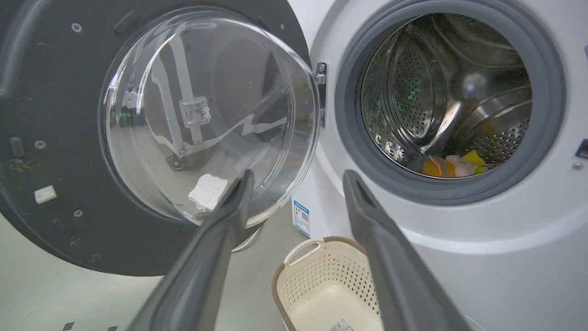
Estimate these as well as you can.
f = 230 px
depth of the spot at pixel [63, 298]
Approximately 59.4 cm.
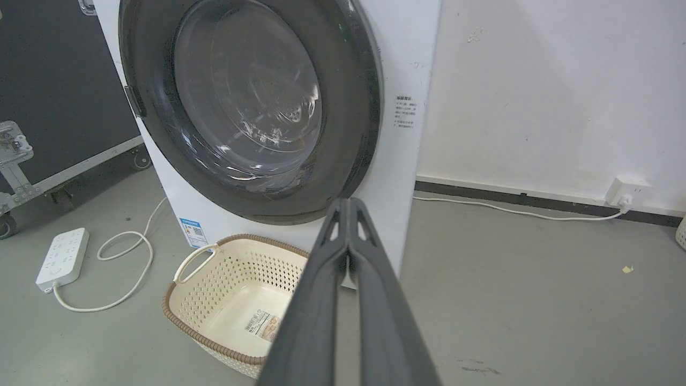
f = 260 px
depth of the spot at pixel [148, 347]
Approximately 56.4 cm.
